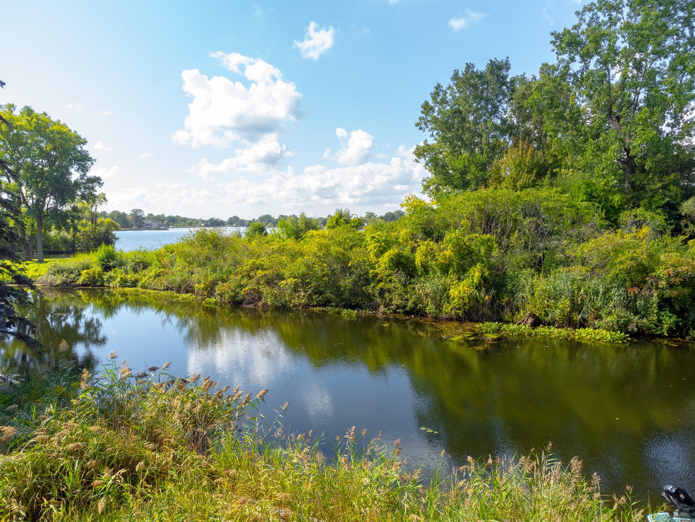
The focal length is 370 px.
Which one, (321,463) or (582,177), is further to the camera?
(582,177)

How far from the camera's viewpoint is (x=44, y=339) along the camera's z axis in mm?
11867

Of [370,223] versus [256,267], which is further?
[370,223]

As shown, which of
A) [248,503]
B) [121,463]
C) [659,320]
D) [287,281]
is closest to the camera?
[248,503]

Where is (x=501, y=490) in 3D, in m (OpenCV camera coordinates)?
(1.66, 2.46, 3.96)

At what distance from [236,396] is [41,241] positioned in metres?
35.4

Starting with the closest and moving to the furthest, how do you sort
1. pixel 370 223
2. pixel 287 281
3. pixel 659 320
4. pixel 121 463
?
pixel 121 463 < pixel 659 320 < pixel 287 281 < pixel 370 223

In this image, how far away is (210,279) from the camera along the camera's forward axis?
19.5 meters

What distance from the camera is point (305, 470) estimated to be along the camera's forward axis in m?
4.11

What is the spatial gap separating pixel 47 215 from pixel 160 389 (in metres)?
34.4

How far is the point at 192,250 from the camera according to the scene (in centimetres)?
2147

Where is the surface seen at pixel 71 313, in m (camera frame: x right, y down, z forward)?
(-11.95, 2.28, 15.96)

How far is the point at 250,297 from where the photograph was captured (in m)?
18.4

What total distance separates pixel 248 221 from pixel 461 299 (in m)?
36.3

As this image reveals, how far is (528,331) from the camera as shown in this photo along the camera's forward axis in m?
12.0

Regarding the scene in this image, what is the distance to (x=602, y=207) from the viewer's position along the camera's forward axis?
1770 cm

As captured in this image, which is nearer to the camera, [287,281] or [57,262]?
[287,281]

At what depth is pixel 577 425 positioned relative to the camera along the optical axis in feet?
21.7

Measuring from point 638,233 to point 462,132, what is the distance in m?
18.6

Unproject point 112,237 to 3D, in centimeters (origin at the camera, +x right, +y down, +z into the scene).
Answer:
(-2730, -270, 4278)

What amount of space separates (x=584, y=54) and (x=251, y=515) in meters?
23.2

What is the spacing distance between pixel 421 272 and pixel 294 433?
957cm

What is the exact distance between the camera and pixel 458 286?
13.3 meters
